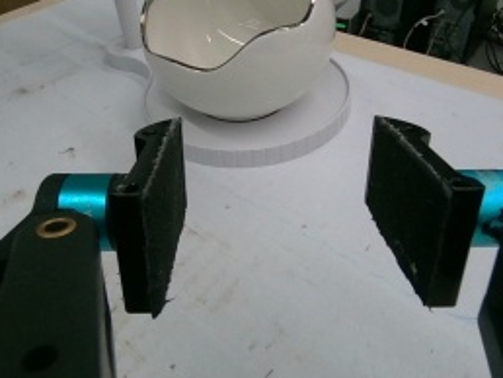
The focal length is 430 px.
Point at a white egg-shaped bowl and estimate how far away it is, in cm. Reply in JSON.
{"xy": [238, 20], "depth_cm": 34.3}
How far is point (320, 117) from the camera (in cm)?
30.7
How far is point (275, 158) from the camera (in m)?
0.291
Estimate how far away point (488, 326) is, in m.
0.080
